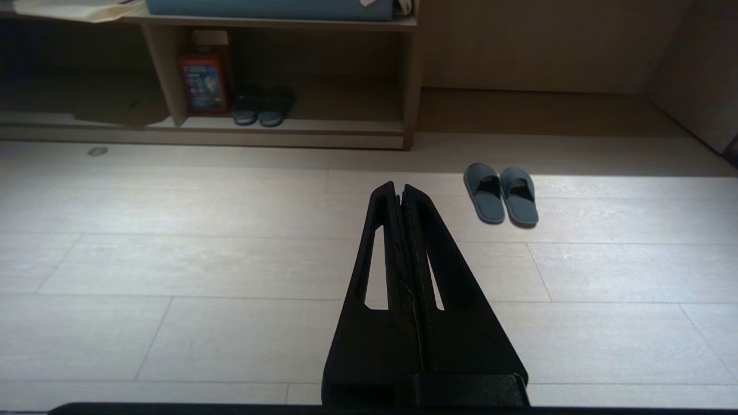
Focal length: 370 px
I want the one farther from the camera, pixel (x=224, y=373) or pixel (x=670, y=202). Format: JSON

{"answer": "pixel (x=670, y=202)"}

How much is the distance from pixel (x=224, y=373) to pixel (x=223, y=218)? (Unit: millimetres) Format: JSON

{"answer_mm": 461}

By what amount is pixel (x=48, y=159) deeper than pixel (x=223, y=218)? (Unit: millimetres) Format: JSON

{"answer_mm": 172}

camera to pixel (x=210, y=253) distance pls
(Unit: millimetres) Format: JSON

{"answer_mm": 954}

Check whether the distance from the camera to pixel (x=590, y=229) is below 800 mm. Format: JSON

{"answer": false}

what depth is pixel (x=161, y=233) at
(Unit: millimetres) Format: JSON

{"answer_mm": 999}

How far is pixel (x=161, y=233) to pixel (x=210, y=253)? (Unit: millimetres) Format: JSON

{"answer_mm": 165}

